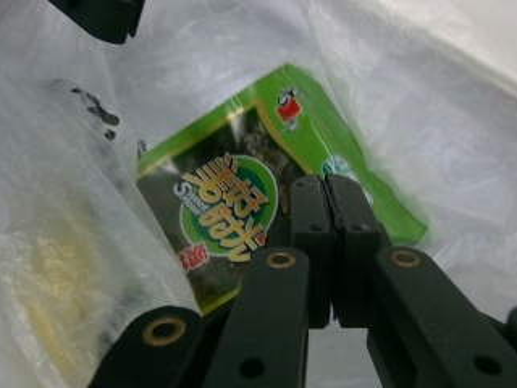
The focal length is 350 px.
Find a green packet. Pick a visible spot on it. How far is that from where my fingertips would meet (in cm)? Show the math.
Where the fingertips would meet: at (328, 220), depth ≈ 11.2 cm
Green packet: at (217, 173), depth ≈ 17.4 cm
Ahead = object depth − fingertip depth = 17.4 − 11.2 = 6.2 cm
Right of the fingertips ≈ -5.0 cm
Down from the fingertips ≈ -1.9 cm
Distance = √(ahead² + right² + down²) = √(6.2² + (-5.0)² + (-1.9)²) = 8.2 cm
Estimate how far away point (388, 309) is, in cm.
6.6
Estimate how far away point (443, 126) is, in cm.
17.0
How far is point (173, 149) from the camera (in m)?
0.183
